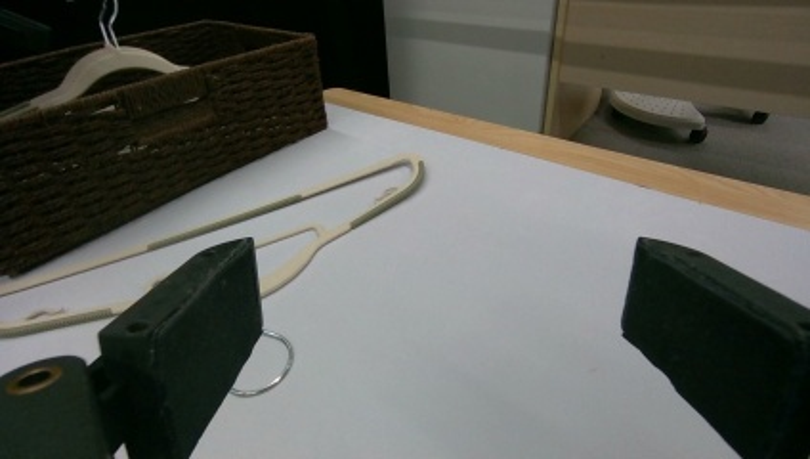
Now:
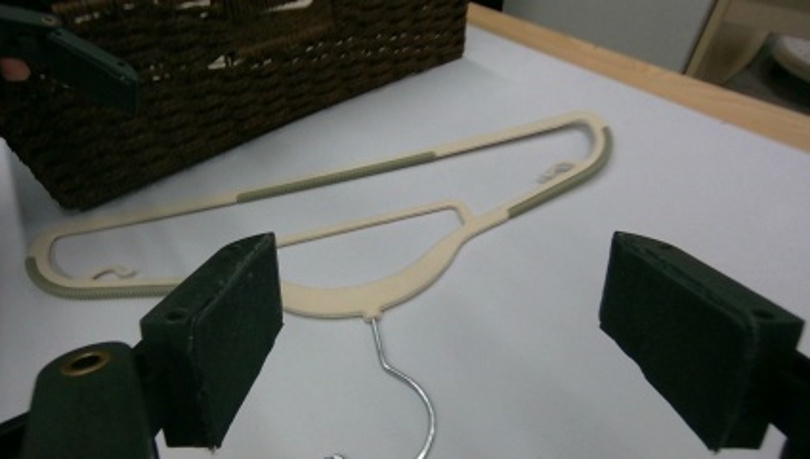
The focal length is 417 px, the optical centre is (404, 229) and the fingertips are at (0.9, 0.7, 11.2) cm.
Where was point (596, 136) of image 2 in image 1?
[414, 167]
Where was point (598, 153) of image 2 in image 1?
[414, 178]
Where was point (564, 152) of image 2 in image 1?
[393, 181]
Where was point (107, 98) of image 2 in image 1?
[35, 184]
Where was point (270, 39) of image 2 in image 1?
[165, 129]
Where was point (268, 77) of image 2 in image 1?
[167, 157]
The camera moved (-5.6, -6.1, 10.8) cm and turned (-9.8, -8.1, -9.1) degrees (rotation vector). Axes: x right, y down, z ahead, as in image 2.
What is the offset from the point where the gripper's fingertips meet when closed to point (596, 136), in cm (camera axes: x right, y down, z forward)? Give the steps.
Same point in image 1: (414, 167)
Lens distortion: small
With the camera's turn undone = (414, 167) rotated by (9.8, 8.1, 9.1) degrees = (491, 97)
Parallax in x = 491 − 596 = -105 px
Pixels from centre = 491 − 404 = 87 px
Depth = (focal length × move right − pixels from centre × move ahead) / parallax = (417 × (-5.6) − 87 × 10.8) / (-105) = (-2335.2 − 939.6) / (-105) = -3274.8 / (-105) = 31.2 cm
Right of the camera = (x − centre x) × depth / focal length = (596 − 404) × 31.2 / 417 = 14.4 cm
Down from the camera = (y − centre y) × depth / focal length = (136 − 229) × 31.2 / 417 = -7.0 cm
From the fingertips = (right, down, depth) − fingertips = (14.4, -7.0, 31.2) − (0.9, 0.7, 11.2) = (13.5, -7.7, 20.0) cm
Between the fingers? no
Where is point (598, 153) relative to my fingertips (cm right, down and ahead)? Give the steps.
Same point in image 1: (414, 178)
Lens distortion: small
With the camera's turn undone = (414, 178) rotated by (9.8, 8.1, 9.1) degrees = (489, 109)
Parallax in x = 489 − 598 = -109 px
Pixels from centre = 489 − 404 = 85 px
Depth = (focal length × move right − pixels from centre × move ahead) / parallax = (417 × (-5.6) − 85 × 10.8) / (-109) = (-2335.2 − 918) / (-109) = -3253.2 / (-109) = 29.8 cm
Right of the camera ≈ 14.1 cm
Down from the camera ≈ -5.4 cm
From the fingertips = (right, down, depth) − fingertips = (14.1, -5.4, 29.8) − (0.9, 0.7, 11.2) = (13.2, -6.1, 18.6) cm
Between the fingers? no
